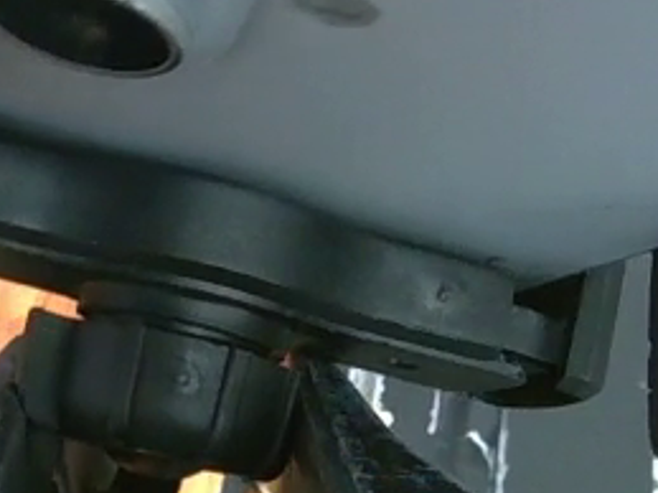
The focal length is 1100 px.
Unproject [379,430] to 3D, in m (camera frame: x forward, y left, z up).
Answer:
(0.113, -0.005, -0.019)

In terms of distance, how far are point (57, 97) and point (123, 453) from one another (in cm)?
4.4

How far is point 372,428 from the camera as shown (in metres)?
0.114

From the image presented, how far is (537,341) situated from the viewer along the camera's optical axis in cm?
12.2

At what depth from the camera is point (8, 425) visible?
0.108 meters

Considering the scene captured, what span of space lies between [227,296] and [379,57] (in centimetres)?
4.1

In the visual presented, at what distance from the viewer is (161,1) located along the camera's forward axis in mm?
70

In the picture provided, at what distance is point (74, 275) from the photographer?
0.363 ft

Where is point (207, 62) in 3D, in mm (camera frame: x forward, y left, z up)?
(81, 9, 14)

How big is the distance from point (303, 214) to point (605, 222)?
2.9 cm

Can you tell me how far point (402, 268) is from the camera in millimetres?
116

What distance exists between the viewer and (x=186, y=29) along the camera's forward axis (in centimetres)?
7.4

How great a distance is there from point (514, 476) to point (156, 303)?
27.1 centimetres

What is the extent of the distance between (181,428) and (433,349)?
2.8 cm

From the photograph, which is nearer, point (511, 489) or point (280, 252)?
point (280, 252)

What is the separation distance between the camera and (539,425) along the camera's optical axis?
1.226 ft

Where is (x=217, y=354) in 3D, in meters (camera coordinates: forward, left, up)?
(0.117, 0.012, -0.011)

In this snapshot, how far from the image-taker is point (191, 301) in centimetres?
11.2
